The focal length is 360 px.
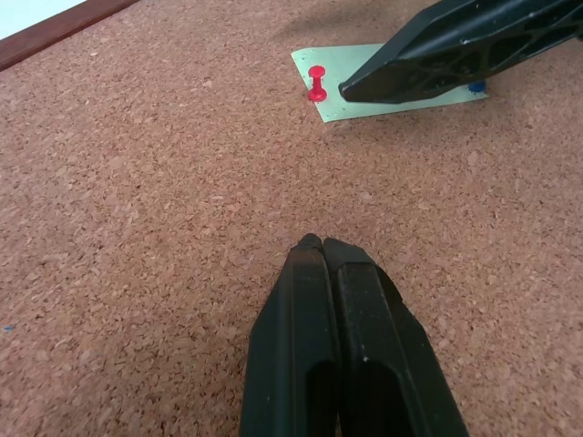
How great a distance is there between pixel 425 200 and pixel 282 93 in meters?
0.074

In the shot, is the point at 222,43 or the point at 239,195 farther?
the point at 222,43

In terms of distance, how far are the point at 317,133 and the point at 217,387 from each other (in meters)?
0.094

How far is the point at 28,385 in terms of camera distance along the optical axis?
0.084 metres

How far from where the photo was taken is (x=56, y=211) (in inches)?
4.40

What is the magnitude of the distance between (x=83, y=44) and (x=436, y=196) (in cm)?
17.0

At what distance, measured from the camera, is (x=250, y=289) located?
3.91 inches

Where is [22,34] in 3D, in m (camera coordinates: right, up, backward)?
(-0.125, 0.087, -0.165)

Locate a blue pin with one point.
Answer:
(476,86)

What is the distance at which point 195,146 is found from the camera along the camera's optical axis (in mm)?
130

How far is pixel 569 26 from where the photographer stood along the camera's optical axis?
0.348 ft

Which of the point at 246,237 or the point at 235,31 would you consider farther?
the point at 235,31

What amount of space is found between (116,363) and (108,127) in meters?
0.088

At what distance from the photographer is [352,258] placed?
8.2 cm

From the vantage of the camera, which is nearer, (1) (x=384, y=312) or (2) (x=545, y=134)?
(1) (x=384, y=312)

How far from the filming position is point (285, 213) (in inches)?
4.52

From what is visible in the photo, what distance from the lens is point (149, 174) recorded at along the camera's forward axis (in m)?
0.122

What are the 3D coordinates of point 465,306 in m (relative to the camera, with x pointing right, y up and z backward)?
(0.049, -0.024, -0.099)
